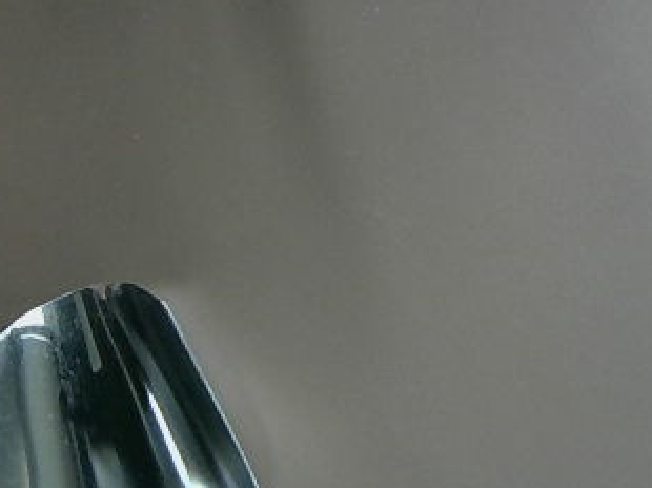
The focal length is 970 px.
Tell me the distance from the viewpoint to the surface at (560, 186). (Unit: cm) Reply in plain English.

I'd say 36 cm.

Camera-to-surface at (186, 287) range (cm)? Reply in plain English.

37 cm, roughly.

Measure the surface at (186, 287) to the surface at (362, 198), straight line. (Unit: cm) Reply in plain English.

Roughly 7 cm in a straight line.

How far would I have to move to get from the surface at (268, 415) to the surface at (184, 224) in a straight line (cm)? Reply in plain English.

Approximately 8 cm.

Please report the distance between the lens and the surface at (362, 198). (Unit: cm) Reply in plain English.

37 cm, roughly.

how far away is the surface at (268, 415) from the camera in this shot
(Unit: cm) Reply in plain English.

I'd say 37 cm.

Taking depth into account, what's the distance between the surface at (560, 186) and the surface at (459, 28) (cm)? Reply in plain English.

I'd say 7 cm.

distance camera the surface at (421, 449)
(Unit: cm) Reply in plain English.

37 cm from the camera.

